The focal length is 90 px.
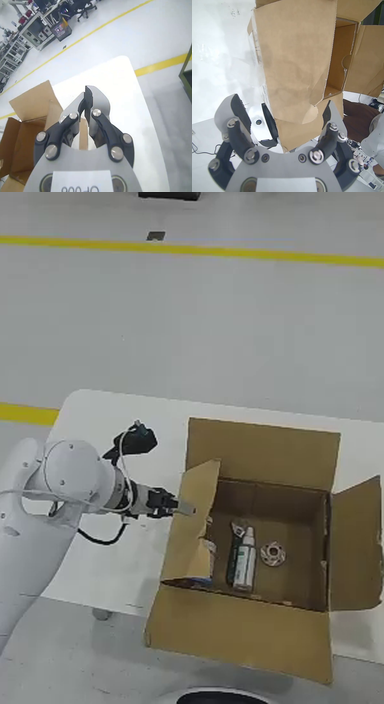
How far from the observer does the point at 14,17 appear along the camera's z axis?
3.414m

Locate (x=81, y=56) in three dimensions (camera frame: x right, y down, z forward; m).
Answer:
(-0.322, -0.824, 1.756)

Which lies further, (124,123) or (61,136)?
(124,123)

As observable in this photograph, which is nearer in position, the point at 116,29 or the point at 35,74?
the point at 116,29

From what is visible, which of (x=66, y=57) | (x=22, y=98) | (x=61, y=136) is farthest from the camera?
(x=66, y=57)

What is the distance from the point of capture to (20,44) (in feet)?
11.951

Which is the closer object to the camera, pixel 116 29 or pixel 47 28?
pixel 116 29

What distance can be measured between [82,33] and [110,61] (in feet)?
7.417

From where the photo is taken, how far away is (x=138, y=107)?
0.347 m

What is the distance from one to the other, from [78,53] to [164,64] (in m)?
1.566

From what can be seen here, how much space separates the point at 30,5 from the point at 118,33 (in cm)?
343.3

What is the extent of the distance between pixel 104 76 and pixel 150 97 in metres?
0.705

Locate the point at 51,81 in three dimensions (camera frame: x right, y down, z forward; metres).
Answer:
(-1.054, -0.350, 1.904)

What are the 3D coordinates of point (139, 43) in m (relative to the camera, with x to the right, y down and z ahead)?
(0.634, -0.781, 1.273)

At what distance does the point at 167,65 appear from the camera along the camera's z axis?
0.986 m

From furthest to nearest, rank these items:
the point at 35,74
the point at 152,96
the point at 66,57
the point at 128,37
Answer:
the point at 35,74
the point at 66,57
the point at 128,37
the point at 152,96

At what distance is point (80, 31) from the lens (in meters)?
2.234

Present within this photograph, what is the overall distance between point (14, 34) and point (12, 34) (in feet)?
0.864

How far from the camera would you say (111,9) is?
198.4 cm

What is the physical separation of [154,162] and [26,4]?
14.532 ft

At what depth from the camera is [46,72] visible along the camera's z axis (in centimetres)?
214.4

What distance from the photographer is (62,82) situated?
0.640m

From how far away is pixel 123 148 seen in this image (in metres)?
0.066
